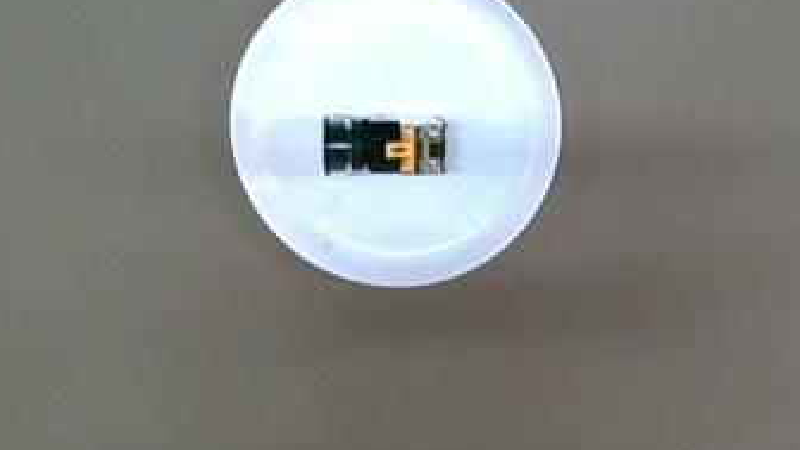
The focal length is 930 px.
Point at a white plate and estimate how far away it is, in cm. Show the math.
Position in the image: (410, 39)
Endpoints: (232, 122), (558, 122)
Size in the image = 558 - 232 = 326 px
Actual size ≈ 18.3 cm
Depth = focal length · actual size / size in the image = 930 · 18.3 / 326 = 52.2 cm
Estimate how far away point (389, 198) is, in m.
0.536
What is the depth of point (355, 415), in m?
0.568
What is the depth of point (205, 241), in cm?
54.4
